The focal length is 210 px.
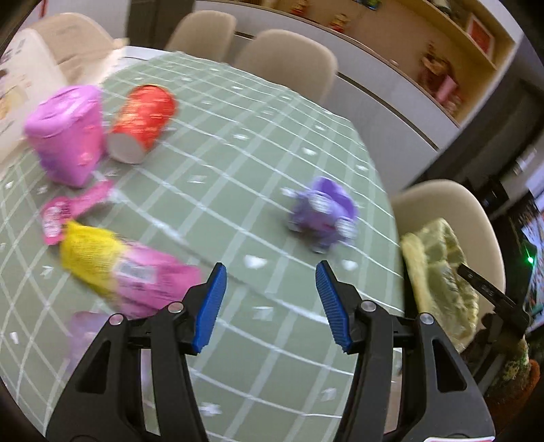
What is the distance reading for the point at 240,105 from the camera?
326 mm

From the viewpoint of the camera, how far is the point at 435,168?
1073 millimetres

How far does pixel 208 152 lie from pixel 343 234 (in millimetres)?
183

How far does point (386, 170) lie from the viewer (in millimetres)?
1068

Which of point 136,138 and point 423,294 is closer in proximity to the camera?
point 136,138

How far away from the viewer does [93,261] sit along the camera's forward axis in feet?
0.38

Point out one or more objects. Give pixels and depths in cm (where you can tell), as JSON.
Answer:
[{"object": "pink pouch", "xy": [68, 136]}, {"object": "red paper cup", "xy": [143, 122], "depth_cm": 17.2}, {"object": "purple toy carriage", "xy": [323, 218], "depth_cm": 19.4}, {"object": "green checked tablecloth", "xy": [238, 163], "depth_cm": 24.7}, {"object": "small pink wrapper", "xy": [68, 211]}]

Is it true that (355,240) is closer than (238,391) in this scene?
No

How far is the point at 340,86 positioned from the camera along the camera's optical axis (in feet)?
2.81

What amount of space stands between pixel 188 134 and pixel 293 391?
313mm

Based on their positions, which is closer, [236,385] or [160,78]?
[236,385]

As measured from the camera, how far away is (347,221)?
19.4 cm

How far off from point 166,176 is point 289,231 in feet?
0.48

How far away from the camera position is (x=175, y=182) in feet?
0.67

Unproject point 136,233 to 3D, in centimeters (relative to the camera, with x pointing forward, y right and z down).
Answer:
(16.3, -12.3, 1.4)

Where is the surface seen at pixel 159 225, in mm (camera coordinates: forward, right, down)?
(175, -102, 7)

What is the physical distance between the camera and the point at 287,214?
0.754 feet

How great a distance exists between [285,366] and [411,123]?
115.6cm
